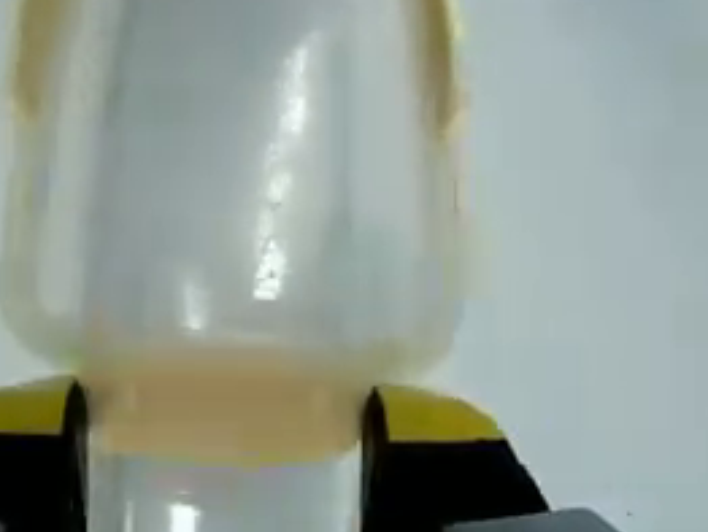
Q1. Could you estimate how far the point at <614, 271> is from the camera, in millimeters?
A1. The point at <614, 271> sits about 301 millimeters away.

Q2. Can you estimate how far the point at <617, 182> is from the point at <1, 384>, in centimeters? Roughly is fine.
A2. About 33 centimeters, straight-line.

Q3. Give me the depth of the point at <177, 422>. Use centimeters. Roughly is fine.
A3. The point at <177, 422> sits about 12 centimeters away.

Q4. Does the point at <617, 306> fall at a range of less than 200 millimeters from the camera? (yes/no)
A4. no

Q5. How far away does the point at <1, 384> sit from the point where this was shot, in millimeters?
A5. 210 millimeters from the camera.

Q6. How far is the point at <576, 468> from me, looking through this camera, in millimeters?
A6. I'd estimate 277 millimeters.

